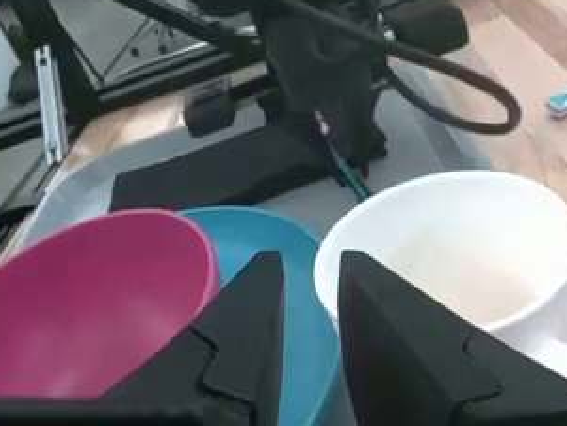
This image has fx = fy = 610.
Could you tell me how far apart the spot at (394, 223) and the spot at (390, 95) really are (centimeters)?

31.2 centimeters.

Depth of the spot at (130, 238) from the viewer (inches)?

12.7 inches.

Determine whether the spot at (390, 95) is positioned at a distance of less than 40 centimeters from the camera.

No.

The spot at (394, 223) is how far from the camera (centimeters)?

24.4 centimeters.

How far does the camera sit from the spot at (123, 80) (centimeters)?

79.4 centimeters.

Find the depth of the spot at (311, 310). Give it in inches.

13.1 inches.

